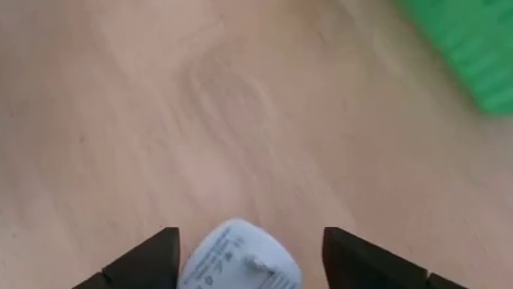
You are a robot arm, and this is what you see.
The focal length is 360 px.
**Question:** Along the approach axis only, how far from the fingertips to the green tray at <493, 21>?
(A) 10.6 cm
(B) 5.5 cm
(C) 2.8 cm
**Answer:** C

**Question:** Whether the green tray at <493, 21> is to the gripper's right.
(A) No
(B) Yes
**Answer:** B

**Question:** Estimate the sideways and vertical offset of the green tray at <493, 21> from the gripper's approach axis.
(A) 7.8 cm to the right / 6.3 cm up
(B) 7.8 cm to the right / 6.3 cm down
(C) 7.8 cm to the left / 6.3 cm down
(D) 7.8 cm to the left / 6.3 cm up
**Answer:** A

